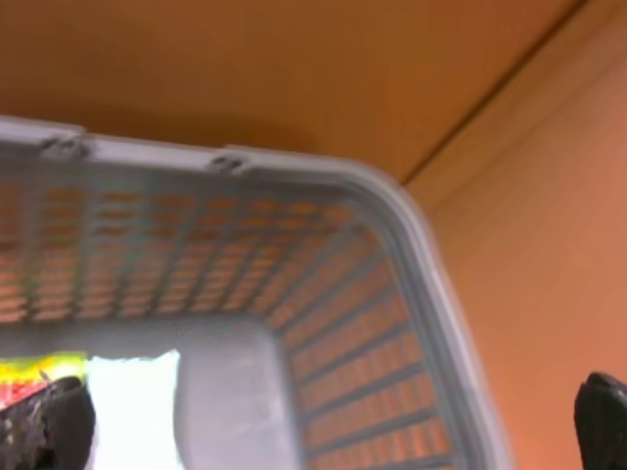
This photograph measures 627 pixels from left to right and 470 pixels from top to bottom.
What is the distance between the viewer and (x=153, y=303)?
0.480 m

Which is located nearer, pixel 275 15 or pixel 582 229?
pixel 275 15

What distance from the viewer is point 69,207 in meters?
0.329

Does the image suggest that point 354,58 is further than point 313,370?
No

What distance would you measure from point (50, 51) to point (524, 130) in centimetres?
52.8

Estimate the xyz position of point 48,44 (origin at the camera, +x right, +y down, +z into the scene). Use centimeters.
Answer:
(-19.7, -14.2, 35.8)

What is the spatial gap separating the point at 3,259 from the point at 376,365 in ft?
1.002

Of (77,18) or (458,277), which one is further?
(458,277)

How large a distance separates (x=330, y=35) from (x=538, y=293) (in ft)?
1.405

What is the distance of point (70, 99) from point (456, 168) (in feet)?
1.565

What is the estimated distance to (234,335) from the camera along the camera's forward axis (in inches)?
21.14

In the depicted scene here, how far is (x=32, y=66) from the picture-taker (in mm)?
368

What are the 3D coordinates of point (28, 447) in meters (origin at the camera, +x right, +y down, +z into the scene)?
(-0.045, 0.034, 0.077)

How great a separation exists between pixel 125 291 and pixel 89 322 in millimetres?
61

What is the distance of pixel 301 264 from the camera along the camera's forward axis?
1.550 feet

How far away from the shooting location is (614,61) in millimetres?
509

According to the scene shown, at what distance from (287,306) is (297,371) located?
0.236 ft

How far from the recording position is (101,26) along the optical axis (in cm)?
35.8

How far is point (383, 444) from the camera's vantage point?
1.299 ft

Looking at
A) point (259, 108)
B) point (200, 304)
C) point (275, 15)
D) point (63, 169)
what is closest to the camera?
point (63, 169)

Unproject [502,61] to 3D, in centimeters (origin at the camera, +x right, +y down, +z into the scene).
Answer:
(21.0, -19.2, 51.1)

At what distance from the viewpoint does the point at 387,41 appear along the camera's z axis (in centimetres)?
44.3

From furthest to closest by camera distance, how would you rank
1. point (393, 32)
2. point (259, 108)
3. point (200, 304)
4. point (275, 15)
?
point (200, 304)
point (259, 108)
point (393, 32)
point (275, 15)
